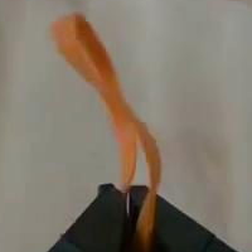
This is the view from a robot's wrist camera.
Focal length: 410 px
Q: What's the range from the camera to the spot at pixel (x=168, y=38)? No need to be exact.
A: about 0.26 metres
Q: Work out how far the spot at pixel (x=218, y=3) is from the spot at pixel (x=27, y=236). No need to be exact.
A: about 0.19 metres
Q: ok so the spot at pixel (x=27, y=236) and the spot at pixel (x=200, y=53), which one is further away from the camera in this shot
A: the spot at pixel (x=200, y=53)
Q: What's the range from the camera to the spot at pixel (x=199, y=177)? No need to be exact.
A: about 0.23 metres
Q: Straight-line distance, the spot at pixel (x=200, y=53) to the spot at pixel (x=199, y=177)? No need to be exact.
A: about 0.08 metres
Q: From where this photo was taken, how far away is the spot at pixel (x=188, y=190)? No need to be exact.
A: about 0.23 metres
